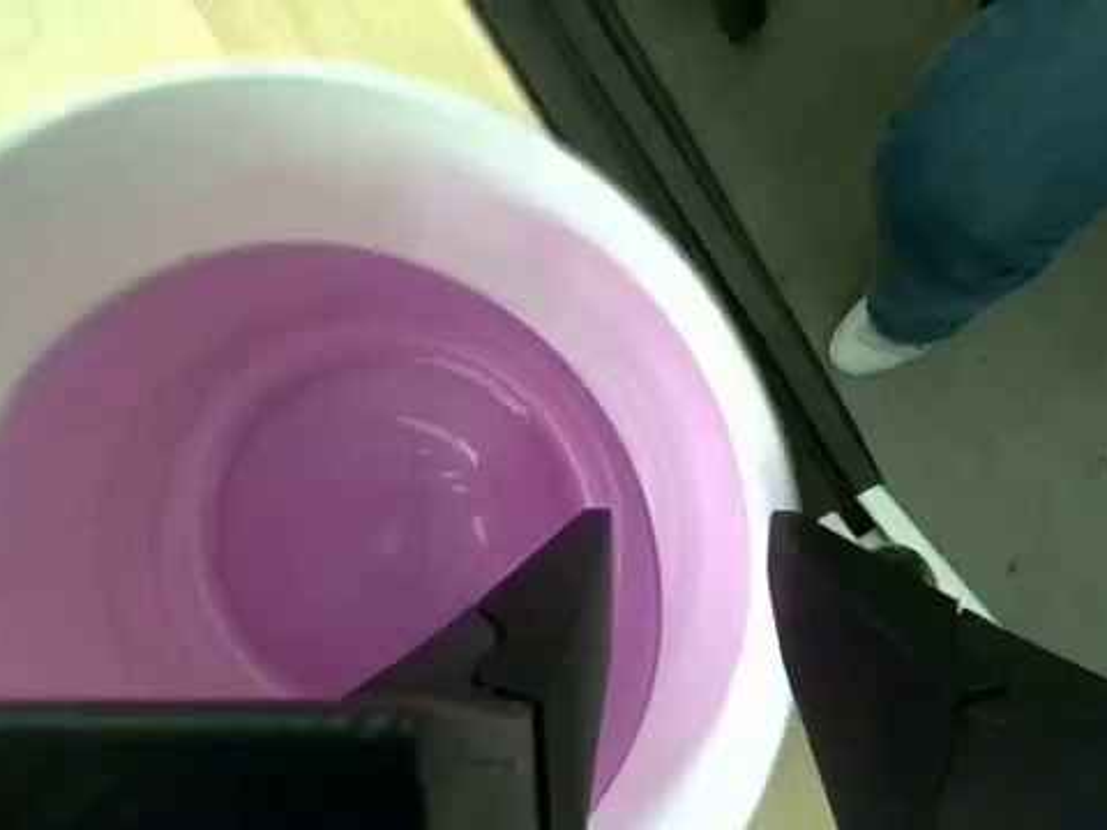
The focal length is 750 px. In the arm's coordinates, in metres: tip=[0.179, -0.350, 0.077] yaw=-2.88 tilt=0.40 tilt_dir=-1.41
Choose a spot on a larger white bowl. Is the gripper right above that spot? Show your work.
Larger white bowl: pixel (19, 254)
Spot straight below the gripper: (673, 533)
Offset right in the image ≈ -0.107 m
Offset up in the image ≈ 0.048 m
Image right, in the arm's axes = (cos(yaw), sin(yaw)) = (cos(-2.88), sin(-2.88)) = (-0.966, -0.259)
Image up, in the arm's axes = (-sin(yaw), cos(yaw)) = (0.259, -0.966)
Move = offset right * image right + offset up * image up = -0.107 * (-0.966, -0.259) + 0.048 * (0.259, -0.966) = (0.116, -0.019) m
New position = tip + move = (0.179, -0.350) + (0.116, -0.019) = (0.295, -0.369) m
Distance to move = sqrt(0.116^2 + (-0.019)^2) = 0.118 m
Lined up (within 0.02 m)? 0.118 >= 0.02, so no
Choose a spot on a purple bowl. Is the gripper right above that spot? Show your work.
Purple bowl: pixel (319, 508)
Spot straight below the gripper: (673, 533)
Offset right in the image ≈ -0.076 m
Offset up in the image ≈ 0.004 m
Image right, in the arm's axes = (cos(yaw), sin(yaw)) = (cos(-2.88), sin(-2.88)) = (-0.966, -0.259)
Image up, in the arm's axes = (-sin(yaw), cos(yaw)) = (0.259, -0.966)
Move = offset right * image right + offset up * image up = -0.076 * (-0.966, -0.259) + 0.004 * (0.259, -0.966) = (0.074, 0.016) m
New position = tip + move = (0.179, -0.350) + (0.074, 0.016) = (0.253, -0.334) m
Distance to move = sqrt(0.074^2 + 0.016^2) = 0.076 m
Lined up (within 0.02 m)? 0.076 >= 0.02, so no
